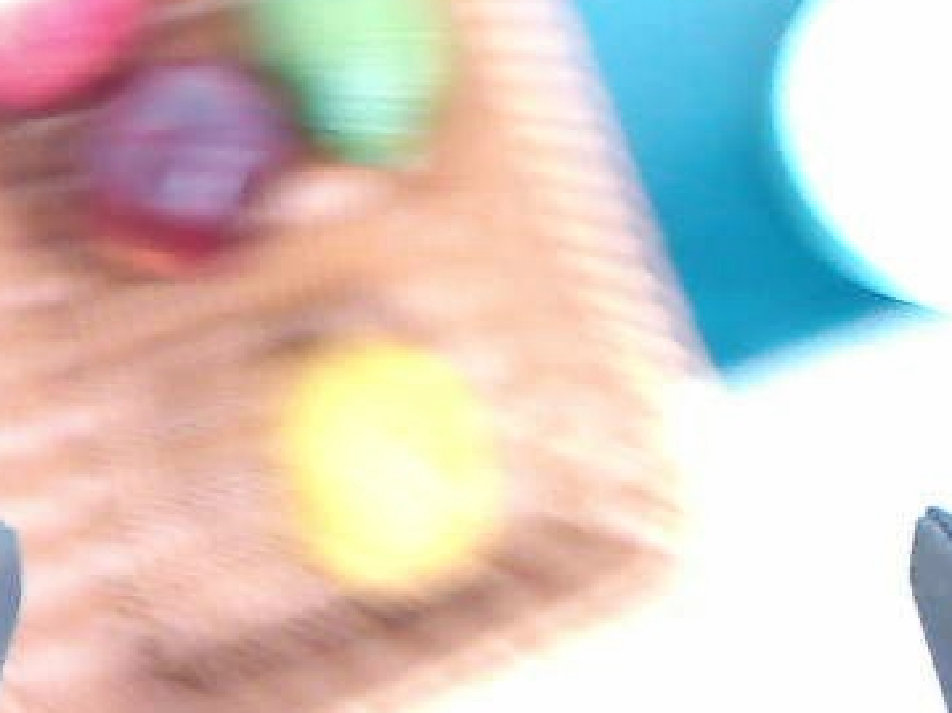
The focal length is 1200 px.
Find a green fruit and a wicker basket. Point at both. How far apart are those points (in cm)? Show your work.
Green fruit: at (348, 17), depth: about 34.7 cm
Wicker basket: at (83, 401), depth: about 36.1 cm
Difference across the image: about 13.8 cm
Depth difference = 36.1 - 34.7 = 1.4 cm
Straight-line distance = sqrt(difference across the image^2 + depth difference^2) = sqrt(13.8^2 + 1.4^2) = 13.9 cm
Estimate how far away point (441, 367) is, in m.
0.377
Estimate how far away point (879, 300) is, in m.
0.410
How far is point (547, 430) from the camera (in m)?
0.362
